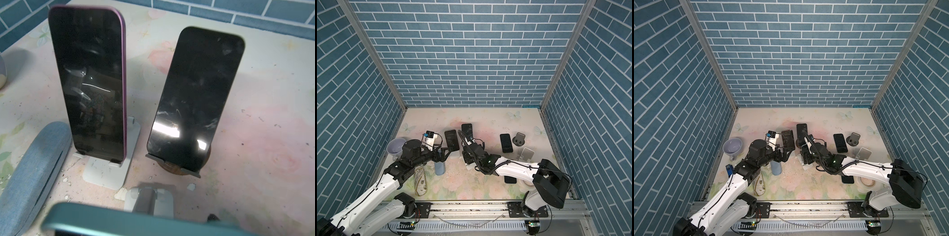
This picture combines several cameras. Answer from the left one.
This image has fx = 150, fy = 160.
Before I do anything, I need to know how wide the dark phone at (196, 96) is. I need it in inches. ~2.8 inches
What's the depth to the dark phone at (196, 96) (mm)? ~173 millimetres
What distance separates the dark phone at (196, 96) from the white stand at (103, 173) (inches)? ~6.5 inches
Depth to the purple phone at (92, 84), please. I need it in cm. ~14.9 centimetres
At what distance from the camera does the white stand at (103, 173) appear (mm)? ~229 millimetres
